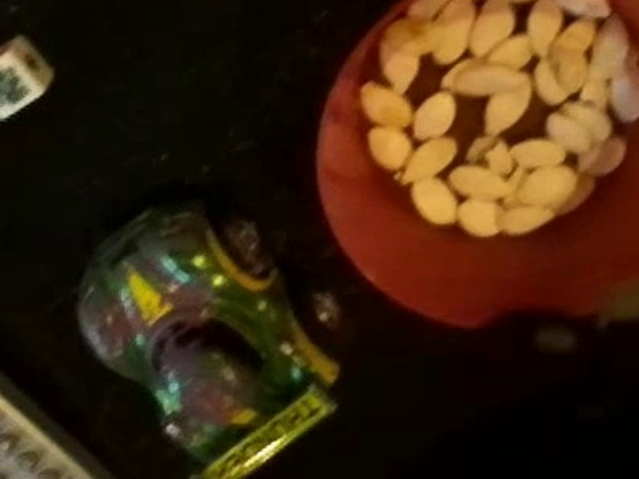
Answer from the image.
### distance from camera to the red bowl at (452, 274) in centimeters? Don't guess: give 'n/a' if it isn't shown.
37.8cm.

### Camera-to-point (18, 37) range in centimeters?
36.9cm.

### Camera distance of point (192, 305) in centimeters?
37.5cm.

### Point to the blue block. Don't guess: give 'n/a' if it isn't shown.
n/a

